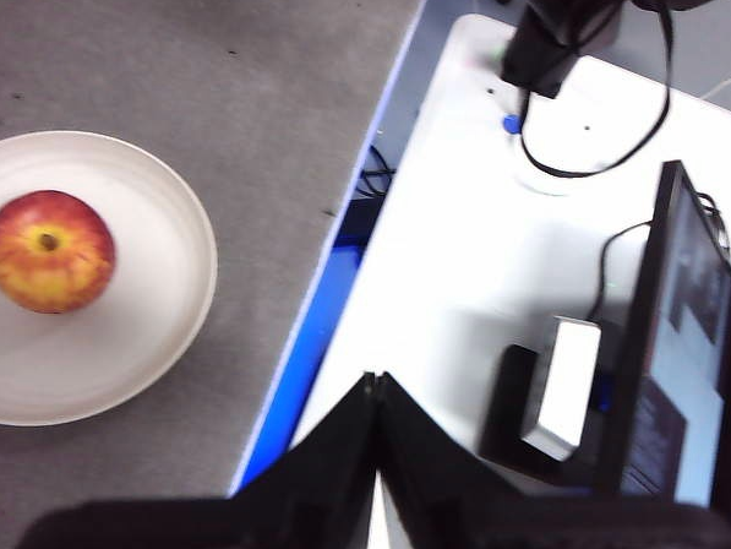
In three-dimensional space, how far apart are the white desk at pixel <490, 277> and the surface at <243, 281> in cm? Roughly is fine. It comes to 19cm.
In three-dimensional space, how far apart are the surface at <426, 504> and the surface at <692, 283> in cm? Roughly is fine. It comes to 34cm.
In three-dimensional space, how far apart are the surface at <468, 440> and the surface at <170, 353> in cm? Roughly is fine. It comes to 21cm.
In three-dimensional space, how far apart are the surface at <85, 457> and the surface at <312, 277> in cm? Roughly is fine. It comes to 19cm.
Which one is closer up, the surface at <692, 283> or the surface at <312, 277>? I'd say the surface at <692, 283>.
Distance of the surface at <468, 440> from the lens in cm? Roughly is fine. 39cm.
